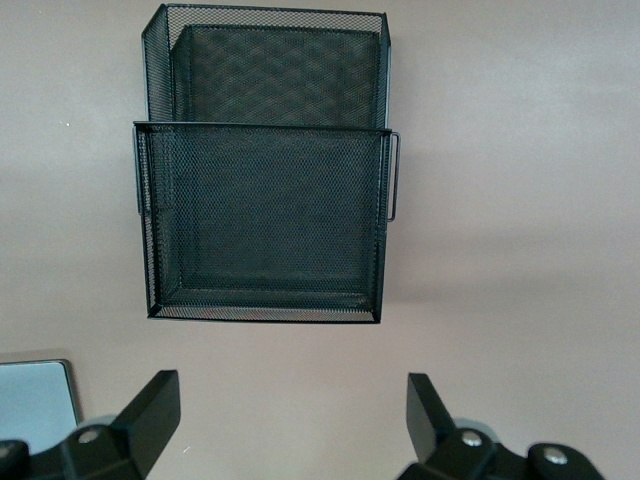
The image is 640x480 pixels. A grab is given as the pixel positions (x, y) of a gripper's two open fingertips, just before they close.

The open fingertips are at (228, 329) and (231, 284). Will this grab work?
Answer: Yes

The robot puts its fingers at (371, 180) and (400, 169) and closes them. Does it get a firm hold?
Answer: Yes

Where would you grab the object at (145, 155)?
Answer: [[274, 115], [274, 146]]

